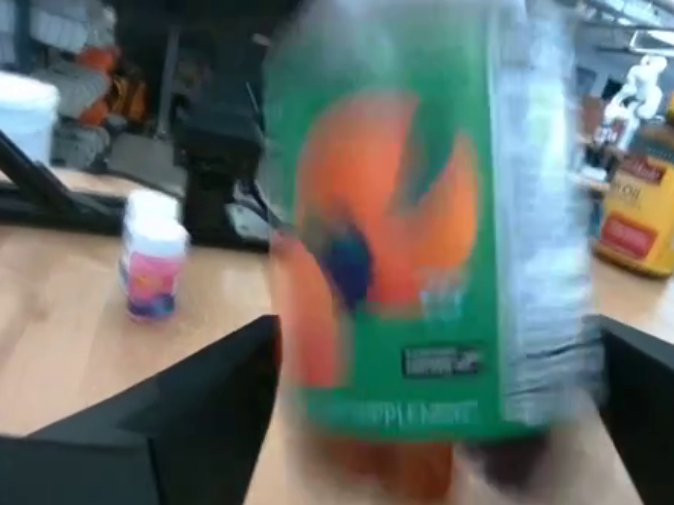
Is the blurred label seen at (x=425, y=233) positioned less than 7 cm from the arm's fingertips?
yes
